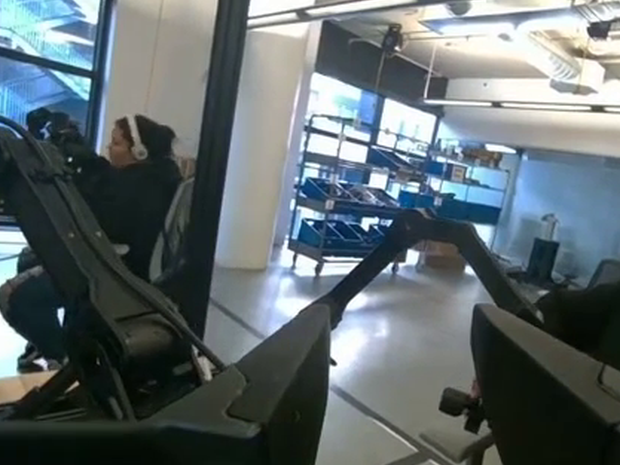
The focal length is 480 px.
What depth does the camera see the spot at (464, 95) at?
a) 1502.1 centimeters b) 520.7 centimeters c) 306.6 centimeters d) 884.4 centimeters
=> b
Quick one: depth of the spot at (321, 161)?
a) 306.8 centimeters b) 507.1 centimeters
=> b
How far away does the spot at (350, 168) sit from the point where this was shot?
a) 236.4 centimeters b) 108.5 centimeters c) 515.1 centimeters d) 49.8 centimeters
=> c
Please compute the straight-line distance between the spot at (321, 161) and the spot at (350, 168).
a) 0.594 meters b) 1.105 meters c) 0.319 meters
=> c
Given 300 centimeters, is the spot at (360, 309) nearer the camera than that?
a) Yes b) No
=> b
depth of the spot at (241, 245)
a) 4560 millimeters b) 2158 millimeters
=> a
